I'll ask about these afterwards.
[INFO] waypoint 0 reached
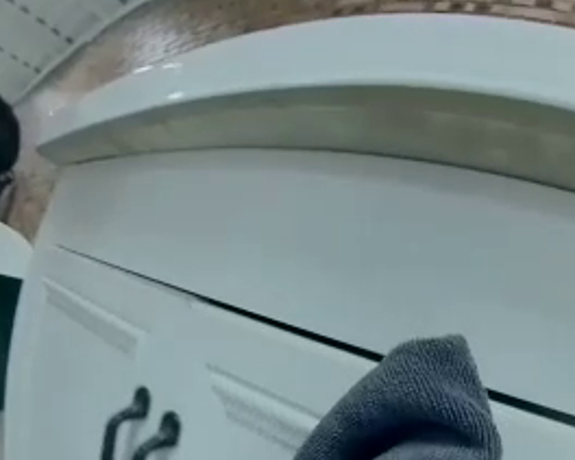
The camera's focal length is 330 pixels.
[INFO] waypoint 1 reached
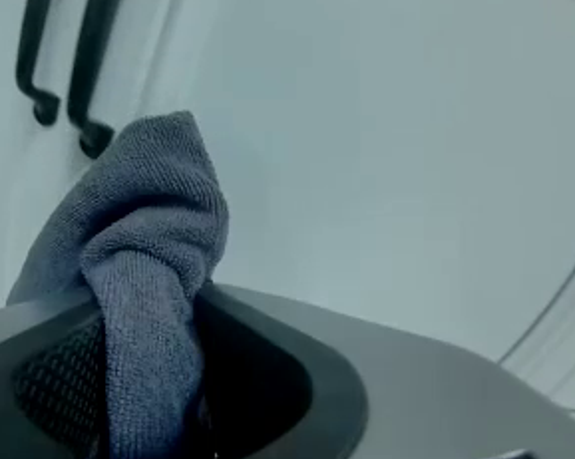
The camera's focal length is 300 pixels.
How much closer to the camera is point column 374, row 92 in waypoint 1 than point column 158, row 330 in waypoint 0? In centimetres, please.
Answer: 11.6
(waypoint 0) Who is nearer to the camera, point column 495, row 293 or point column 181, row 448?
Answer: point column 495, row 293
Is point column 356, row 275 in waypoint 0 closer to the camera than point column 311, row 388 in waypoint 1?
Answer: No.
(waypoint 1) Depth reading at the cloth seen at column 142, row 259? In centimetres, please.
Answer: 9.1
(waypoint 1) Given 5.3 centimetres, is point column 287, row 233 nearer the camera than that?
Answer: No.
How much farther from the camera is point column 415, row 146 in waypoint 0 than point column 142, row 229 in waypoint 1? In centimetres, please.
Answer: 5.5
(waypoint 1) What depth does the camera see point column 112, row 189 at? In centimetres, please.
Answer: 8.7
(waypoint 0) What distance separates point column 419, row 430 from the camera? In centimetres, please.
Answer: 7.7
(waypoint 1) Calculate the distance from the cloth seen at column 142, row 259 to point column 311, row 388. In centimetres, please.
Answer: 6.0
